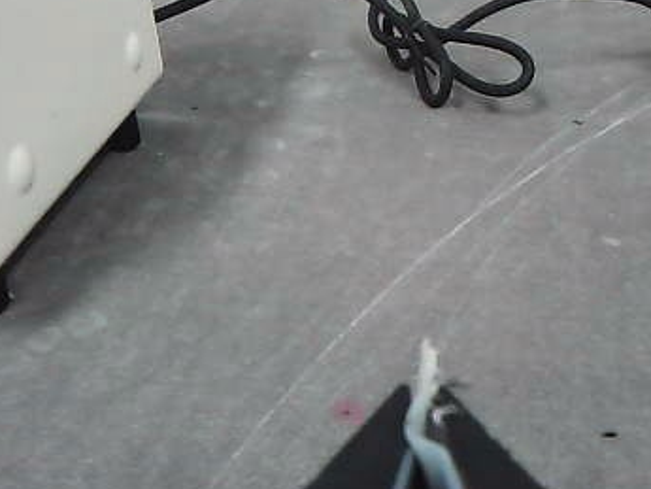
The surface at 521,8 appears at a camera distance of 629mm.
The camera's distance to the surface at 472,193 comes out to 410mm.
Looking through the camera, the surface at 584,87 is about 507mm away.
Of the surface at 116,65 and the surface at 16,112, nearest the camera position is the surface at 16,112.
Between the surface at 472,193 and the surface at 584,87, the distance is 148mm.
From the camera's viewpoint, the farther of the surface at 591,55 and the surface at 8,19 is the surface at 591,55.
